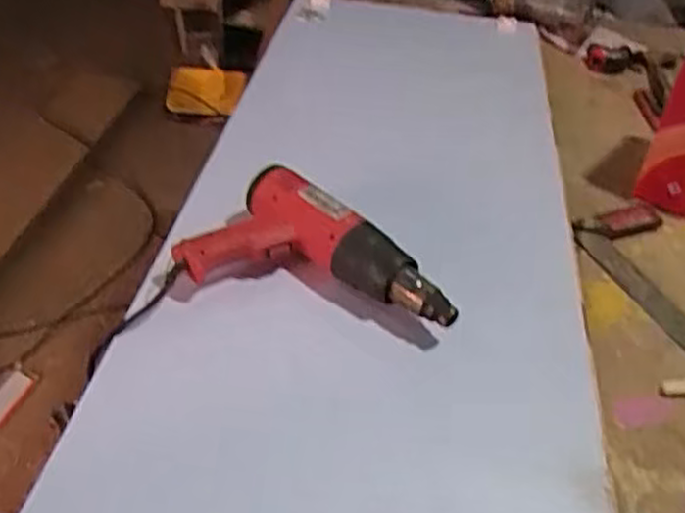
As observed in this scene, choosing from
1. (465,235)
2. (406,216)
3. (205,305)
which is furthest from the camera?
(406,216)

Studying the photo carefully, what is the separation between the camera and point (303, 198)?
82.6cm

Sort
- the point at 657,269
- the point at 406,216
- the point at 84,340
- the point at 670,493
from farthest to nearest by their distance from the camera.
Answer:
the point at 84,340, the point at 406,216, the point at 657,269, the point at 670,493

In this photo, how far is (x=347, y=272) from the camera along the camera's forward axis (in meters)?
0.795

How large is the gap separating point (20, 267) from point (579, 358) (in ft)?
6.093

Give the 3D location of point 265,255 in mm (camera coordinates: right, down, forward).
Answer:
(-82, -1, 797)

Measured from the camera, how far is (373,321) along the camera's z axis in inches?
30.97

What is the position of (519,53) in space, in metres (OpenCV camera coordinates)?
(0.314, -0.359, 1.328)

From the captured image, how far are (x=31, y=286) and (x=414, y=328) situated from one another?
167.9 centimetres

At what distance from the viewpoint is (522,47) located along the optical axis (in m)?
1.366

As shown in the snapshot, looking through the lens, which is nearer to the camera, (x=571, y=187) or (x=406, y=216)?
(x=571, y=187)

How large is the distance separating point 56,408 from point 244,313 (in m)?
1.256

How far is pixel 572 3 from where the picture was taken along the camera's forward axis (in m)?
1.504

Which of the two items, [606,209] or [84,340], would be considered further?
[84,340]

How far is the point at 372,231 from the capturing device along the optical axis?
0.785 meters

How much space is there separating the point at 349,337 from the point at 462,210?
0.641 meters

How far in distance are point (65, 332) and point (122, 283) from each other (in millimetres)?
276

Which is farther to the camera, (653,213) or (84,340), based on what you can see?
(84,340)

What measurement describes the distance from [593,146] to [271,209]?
604 millimetres

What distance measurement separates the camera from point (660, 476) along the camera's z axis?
678 mm

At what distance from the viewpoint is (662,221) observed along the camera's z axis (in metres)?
1.006

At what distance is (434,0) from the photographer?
1.602 m

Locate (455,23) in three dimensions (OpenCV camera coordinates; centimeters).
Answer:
(22.6, -46.6, 150.8)
